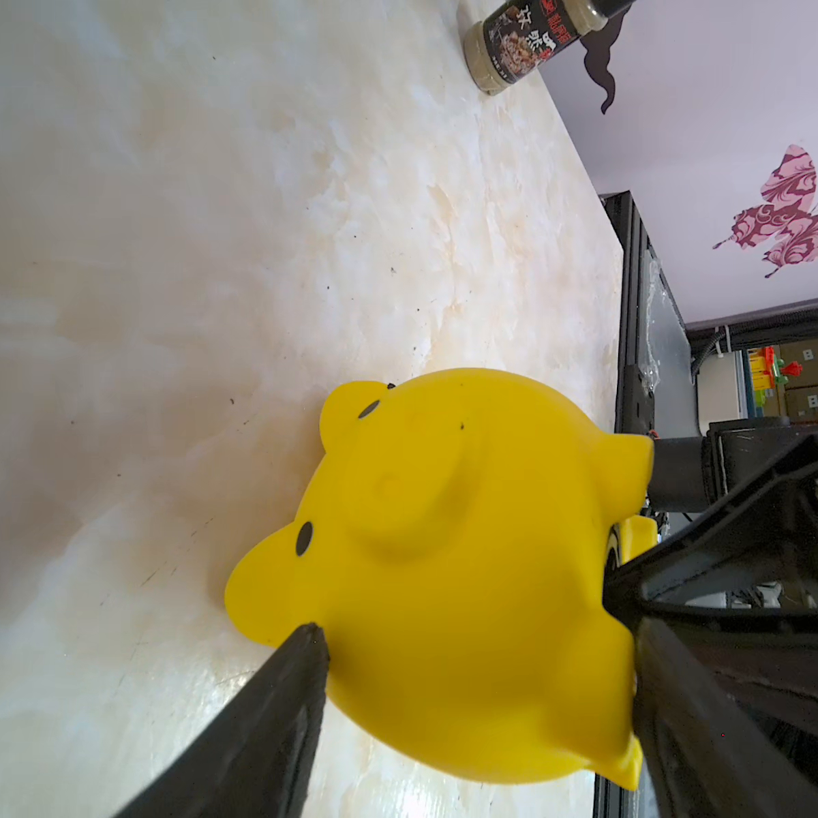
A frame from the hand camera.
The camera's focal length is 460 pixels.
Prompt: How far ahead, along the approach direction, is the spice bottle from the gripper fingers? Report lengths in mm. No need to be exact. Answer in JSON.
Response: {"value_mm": 268}

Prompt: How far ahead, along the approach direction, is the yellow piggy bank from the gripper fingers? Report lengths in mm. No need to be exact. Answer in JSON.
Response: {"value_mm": 10}

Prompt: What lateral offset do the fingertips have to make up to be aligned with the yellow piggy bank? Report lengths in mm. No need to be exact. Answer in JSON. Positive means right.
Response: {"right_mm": -7}

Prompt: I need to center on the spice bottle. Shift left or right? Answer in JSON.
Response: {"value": "right"}

